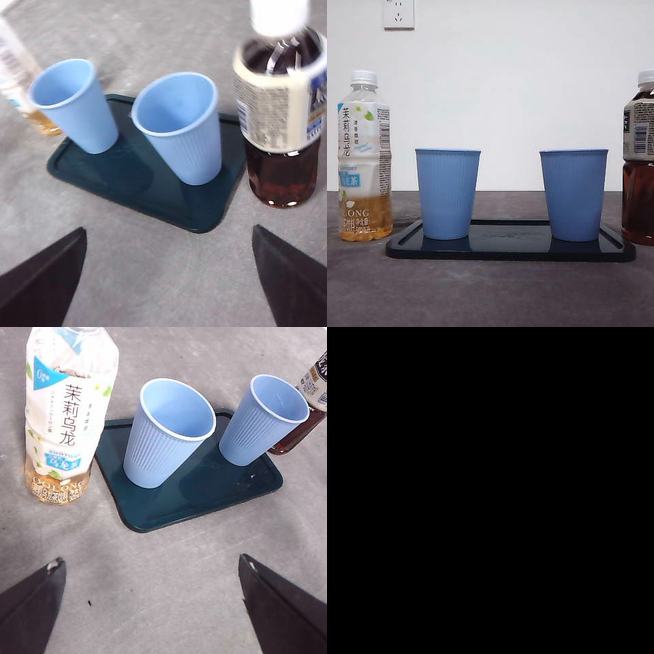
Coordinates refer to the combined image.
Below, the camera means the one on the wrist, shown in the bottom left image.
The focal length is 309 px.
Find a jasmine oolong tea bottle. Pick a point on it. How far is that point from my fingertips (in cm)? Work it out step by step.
Where the fingertips would meet: at (155, 565), depth ≈ 12.3 cm
Jasmine oolong tea bottle: at (67, 415), depth ≈ 22.3 cm
Forward = object depth − fingertip depth = 22.3 − 12.3 = 10.0 cm
Right of the fingertips ≈ -6.3 cm
Down from the fingertips ≈ -8.4 cm
Distance = √(forward² + right² + down²) = √(10.0² + (-6.3)² + (-8.4)²) = 14.5 cm
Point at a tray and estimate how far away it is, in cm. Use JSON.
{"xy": [201, 490], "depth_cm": 40.2}
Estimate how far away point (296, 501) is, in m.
0.459
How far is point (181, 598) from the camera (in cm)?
32.2
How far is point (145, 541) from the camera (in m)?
0.343
